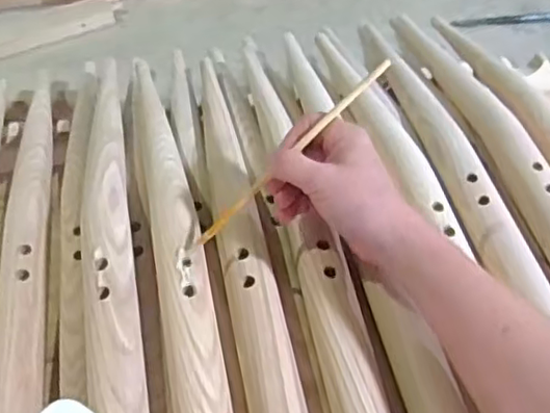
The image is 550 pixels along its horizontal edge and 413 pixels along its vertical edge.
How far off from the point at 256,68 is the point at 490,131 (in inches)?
9.63

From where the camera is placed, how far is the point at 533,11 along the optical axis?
965 millimetres

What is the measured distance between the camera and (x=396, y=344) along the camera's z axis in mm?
467

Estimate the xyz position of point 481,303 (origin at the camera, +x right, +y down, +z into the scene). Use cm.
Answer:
(12.0, 5.6, 38.8)

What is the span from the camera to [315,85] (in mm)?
669

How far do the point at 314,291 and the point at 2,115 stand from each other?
41.9 cm

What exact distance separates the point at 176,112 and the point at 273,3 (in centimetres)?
37.9

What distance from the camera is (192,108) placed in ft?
2.261

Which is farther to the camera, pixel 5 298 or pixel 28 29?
pixel 28 29

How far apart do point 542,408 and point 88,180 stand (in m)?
0.378

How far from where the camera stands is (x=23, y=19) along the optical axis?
944 millimetres

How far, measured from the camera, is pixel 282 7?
98.0 centimetres

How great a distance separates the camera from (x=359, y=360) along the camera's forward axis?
1.471 feet

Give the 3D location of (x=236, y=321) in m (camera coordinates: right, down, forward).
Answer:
(-0.027, 0.081, 0.481)

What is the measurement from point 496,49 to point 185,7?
1.513ft

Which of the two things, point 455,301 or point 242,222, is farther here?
point 242,222

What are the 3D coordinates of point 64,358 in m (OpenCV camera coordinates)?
(-0.149, 0.107, 0.491)

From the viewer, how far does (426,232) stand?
1.365ft

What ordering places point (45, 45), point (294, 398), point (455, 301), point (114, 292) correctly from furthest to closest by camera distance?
point (45, 45) → point (114, 292) → point (294, 398) → point (455, 301)

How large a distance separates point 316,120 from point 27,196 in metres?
0.270

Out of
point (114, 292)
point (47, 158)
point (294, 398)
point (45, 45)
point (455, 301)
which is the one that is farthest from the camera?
point (45, 45)

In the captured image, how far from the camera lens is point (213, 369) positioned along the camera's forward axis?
44.8cm

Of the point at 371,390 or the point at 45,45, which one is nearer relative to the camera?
the point at 371,390
